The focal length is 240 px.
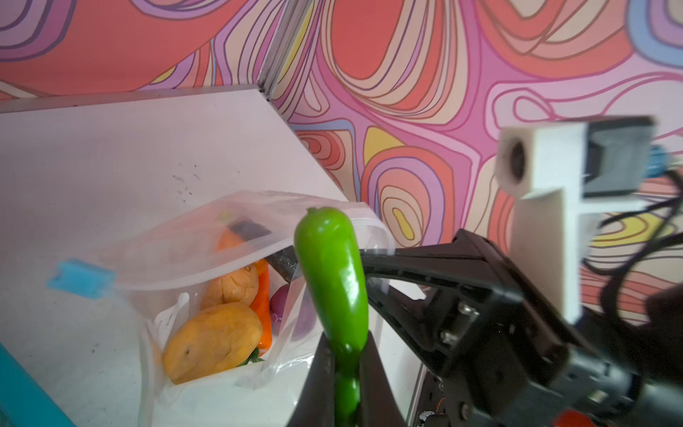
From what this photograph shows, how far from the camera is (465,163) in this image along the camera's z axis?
495mm

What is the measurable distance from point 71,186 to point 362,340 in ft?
1.400

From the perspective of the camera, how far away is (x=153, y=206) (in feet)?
1.150

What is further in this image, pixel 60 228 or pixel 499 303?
pixel 60 228

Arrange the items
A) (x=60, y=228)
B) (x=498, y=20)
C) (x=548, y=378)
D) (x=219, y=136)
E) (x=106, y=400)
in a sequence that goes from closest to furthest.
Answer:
(x=548, y=378), (x=106, y=400), (x=60, y=228), (x=498, y=20), (x=219, y=136)

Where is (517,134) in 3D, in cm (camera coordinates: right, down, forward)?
(8.3, -3.3, 11.4)

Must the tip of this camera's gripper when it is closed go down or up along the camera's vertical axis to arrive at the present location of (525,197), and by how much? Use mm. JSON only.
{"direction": "up", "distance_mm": 56}

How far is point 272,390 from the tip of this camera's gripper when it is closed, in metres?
0.307

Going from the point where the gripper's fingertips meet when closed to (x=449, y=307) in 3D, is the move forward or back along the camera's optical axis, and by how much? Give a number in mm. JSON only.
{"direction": "forward", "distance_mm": 39}

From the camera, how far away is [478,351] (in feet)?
0.420

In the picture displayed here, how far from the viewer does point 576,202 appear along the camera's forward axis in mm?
100

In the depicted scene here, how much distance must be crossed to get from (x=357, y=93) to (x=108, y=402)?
1.981 ft

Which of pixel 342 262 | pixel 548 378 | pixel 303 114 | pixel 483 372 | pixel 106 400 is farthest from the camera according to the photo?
pixel 303 114

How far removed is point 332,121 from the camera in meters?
0.621

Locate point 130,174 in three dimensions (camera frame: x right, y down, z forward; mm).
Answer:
(-315, -49, 352)

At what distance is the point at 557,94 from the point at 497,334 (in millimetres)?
443

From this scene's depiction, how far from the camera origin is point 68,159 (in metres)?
0.318

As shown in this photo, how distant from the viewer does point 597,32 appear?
34.1 cm

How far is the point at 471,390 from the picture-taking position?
11.8 centimetres

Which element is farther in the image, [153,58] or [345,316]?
[153,58]

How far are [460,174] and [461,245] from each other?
0.410 m

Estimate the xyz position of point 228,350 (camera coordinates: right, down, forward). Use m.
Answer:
(-0.113, 0.130, 0.235)

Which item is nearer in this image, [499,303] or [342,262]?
[342,262]

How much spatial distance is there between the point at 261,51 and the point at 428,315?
2.172ft

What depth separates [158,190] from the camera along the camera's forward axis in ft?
1.195

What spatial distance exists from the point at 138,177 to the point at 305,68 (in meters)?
0.434

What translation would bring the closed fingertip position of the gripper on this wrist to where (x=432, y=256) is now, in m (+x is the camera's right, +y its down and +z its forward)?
(0.053, -0.025, 0.046)
